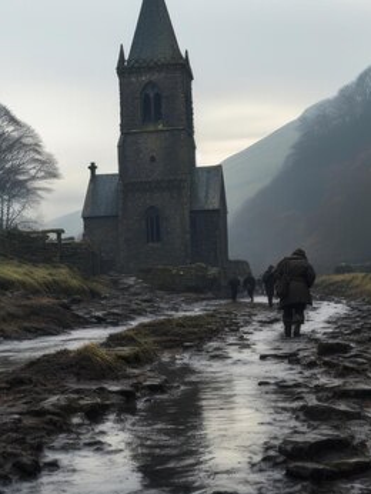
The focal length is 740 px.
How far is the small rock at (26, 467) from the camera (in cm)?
558.6
